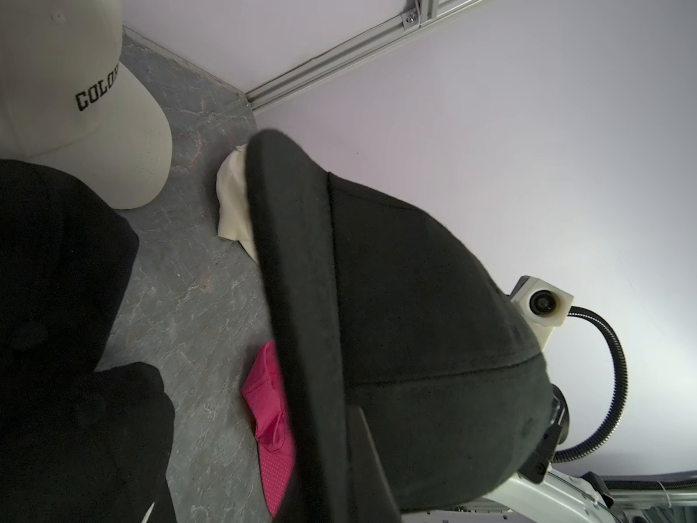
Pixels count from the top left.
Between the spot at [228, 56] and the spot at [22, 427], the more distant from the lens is the spot at [228, 56].
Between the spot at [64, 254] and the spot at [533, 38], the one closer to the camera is the spot at [64, 254].
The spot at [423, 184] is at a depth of 650 millimetres.
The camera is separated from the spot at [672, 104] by 561 millimetres.
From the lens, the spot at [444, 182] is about 643 millimetres away.
